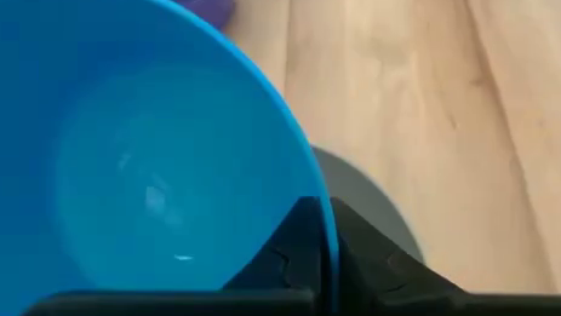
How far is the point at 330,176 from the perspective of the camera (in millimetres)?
188

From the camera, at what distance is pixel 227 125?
0.123 m

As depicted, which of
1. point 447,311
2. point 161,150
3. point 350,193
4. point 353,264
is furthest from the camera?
point 350,193

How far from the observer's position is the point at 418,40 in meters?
0.299

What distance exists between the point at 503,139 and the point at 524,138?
1.2 cm

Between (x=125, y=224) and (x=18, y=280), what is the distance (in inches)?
1.51

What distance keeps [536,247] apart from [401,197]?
74 millimetres

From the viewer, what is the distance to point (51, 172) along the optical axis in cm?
14.0

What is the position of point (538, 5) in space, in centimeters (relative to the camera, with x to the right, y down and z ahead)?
(19.8, -11.7, 29.2)

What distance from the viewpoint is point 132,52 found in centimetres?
11.6

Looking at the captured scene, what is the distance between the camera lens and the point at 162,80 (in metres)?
0.122

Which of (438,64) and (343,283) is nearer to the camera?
(343,283)

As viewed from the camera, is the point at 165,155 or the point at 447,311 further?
the point at 165,155

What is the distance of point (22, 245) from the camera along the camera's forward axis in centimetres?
13.8

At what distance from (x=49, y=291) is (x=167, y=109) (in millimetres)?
78

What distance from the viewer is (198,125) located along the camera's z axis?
0.414 feet

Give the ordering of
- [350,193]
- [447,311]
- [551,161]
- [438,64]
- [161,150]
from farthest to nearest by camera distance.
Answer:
[438,64] > [551,161] > [350,193] > [161,150] > [447,311]

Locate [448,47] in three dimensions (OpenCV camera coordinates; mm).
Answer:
(126, -82, 288)

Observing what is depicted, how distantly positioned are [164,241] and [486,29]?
278 millimetres

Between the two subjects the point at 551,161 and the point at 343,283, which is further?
the point at 551,161

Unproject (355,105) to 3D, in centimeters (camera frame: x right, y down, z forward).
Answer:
(5.4, -3.7, 27.9)

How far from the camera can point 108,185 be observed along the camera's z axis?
0.141 metres

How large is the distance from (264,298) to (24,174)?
0.134m
